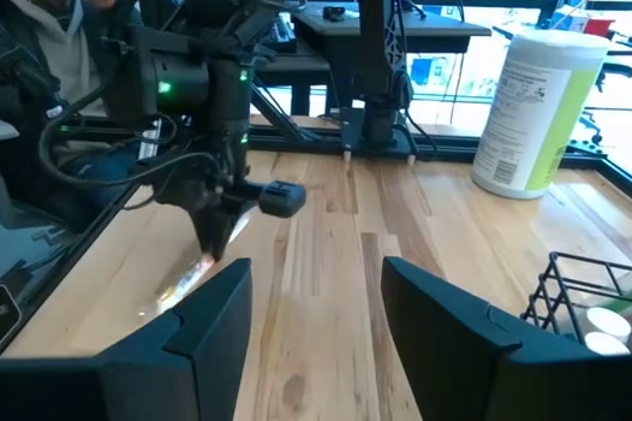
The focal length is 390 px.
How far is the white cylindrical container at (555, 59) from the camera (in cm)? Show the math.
Actual size ≈ 21.9 cm
Edges: (509, 196), (564, 31)
Apparent size = √((564 − 509)² + (196 − 31)²) = 174 px
Depth = focal length × actual size ÷ apparent size = 390 × 21.9 ÷ 174 = 49.1 cm
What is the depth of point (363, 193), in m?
0.561
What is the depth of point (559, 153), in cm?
52.2
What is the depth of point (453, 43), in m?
1.009
